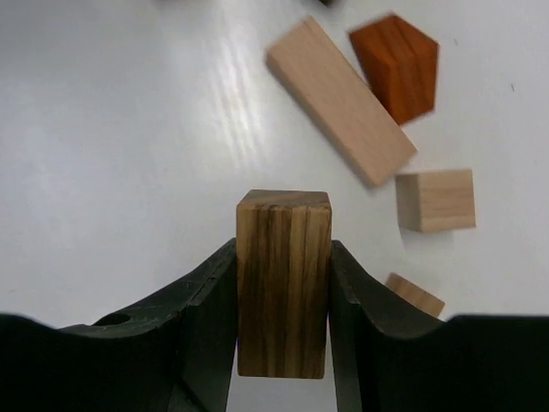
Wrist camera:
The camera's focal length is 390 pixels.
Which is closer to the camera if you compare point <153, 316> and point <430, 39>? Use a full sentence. Looking at point <153, 316> and point <430, 39>, the camera sits closer to point <153, 316>.
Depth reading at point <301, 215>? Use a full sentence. The distance from the camera to point <301, 215> comes out to 4.8in.
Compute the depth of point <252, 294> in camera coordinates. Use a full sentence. Relative to the camera, point <252, 294> sits at a depth of 5.0in.
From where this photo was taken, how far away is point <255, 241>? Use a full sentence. The scene depth at point <255, 241> is 4.9in.
